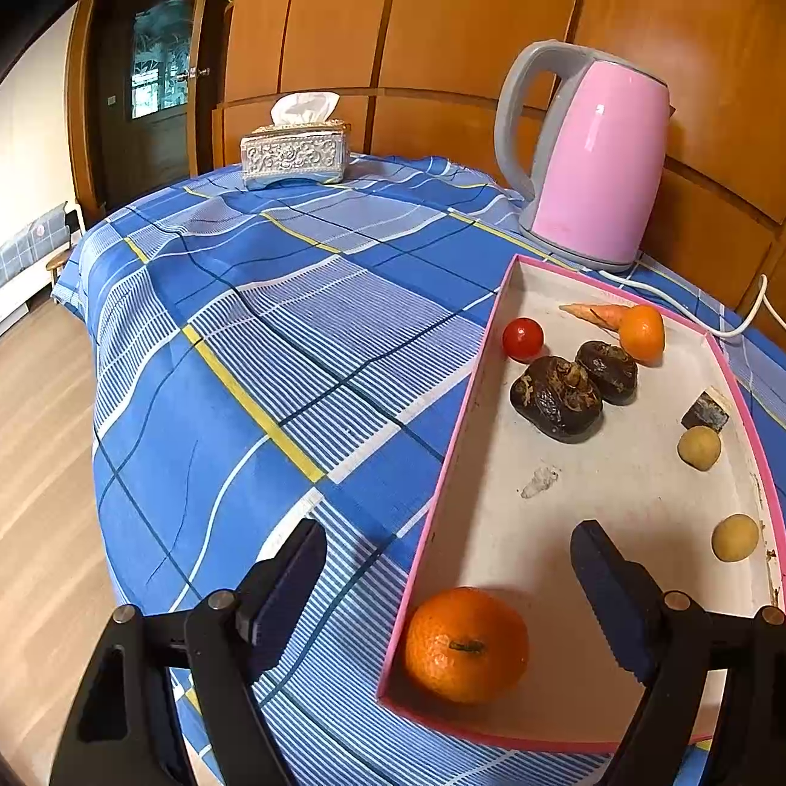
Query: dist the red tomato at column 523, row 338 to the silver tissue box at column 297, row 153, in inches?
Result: Roughly 19.4 in
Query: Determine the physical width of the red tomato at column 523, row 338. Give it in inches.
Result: Roughly 1.0 in
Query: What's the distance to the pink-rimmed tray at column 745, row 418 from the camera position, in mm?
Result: Roughly 194 mm
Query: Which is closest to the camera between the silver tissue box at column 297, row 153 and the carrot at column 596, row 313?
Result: The carrot
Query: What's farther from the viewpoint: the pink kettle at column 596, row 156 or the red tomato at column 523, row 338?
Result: The pink kettle
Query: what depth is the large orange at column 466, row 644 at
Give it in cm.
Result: Roughly 8.6 cm
